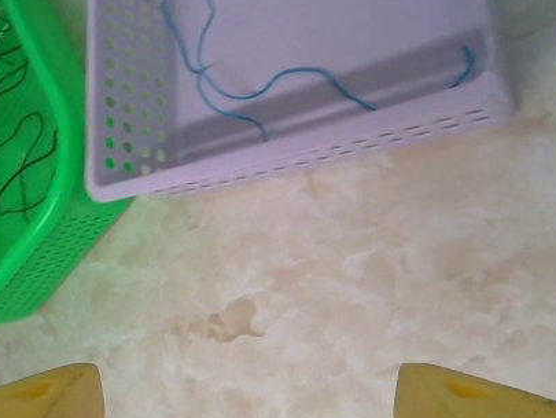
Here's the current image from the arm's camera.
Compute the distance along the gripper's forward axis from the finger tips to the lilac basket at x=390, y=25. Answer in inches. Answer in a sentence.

For the fingertips to be even with the lilac basket at x=390, y=25, the arm must advance 10.7 in.

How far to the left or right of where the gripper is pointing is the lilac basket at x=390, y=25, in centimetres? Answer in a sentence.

Laterally, the lilac basket at x=390, y=25 lies away from the gripper tips by 8.9 cm to the right.

